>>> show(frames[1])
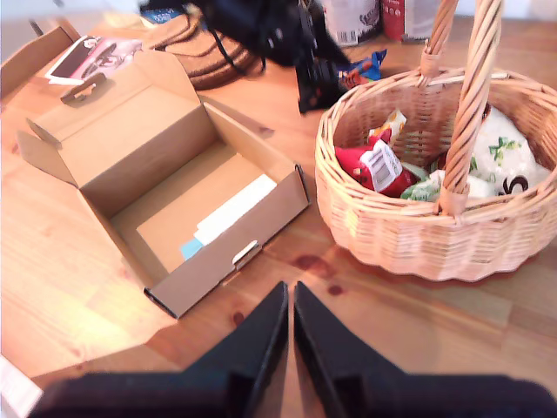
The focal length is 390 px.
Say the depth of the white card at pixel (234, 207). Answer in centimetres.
48.1 centimeters
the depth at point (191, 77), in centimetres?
65.7 centimeters
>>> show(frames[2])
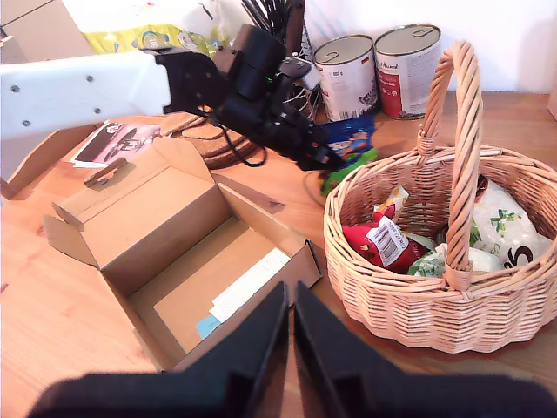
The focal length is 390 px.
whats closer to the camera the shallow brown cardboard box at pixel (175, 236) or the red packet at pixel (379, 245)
The red packet
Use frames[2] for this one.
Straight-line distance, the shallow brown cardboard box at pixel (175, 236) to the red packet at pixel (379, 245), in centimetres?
30.2 centimeters
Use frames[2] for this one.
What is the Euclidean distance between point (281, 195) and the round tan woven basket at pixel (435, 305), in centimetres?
34.1 centimeters
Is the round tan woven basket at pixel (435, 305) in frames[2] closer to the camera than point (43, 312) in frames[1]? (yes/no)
Yes
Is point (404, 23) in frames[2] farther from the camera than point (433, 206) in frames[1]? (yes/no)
Yes
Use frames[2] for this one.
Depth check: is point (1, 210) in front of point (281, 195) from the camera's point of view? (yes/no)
No
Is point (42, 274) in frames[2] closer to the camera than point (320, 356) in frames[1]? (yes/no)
No
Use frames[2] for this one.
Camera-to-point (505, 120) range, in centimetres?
58.8 centimeters
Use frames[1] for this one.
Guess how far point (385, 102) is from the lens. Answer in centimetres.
39.2 centimeters
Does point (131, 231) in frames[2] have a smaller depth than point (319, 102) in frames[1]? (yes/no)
No
